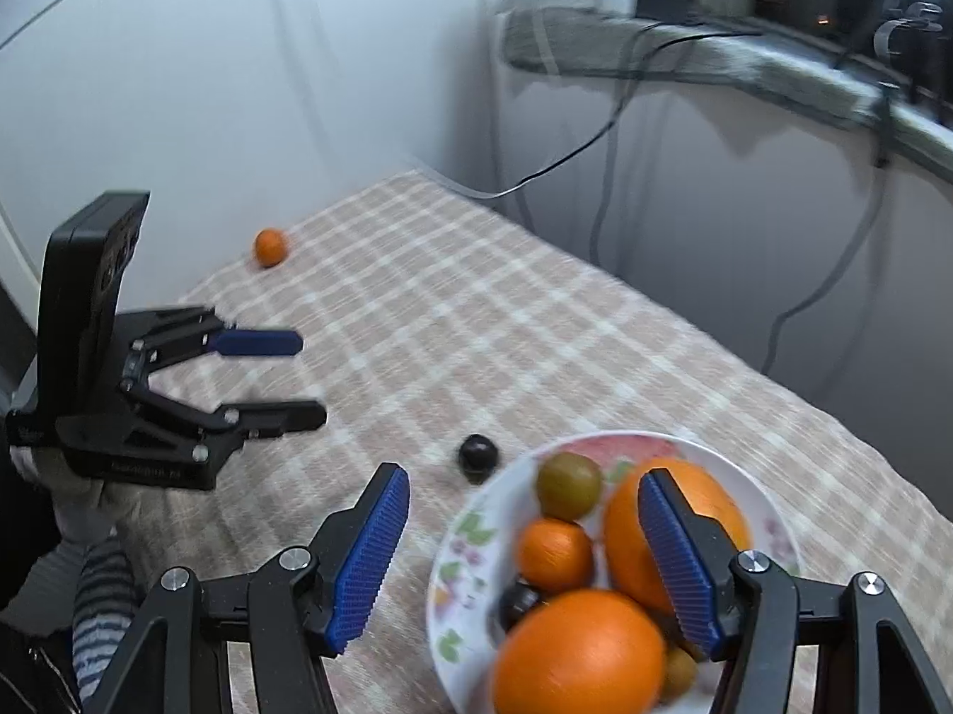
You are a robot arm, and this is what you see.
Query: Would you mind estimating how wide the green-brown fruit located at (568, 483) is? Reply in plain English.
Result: About 31 millimeters.
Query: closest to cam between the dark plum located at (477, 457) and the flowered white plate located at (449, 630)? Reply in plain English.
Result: The flowered white plate is closest.
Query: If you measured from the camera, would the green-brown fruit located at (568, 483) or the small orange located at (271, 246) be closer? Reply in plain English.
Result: The green-brown fruit is closest.
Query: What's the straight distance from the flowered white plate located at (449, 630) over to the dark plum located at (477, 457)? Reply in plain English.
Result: Around 96 millimeters, point to point.
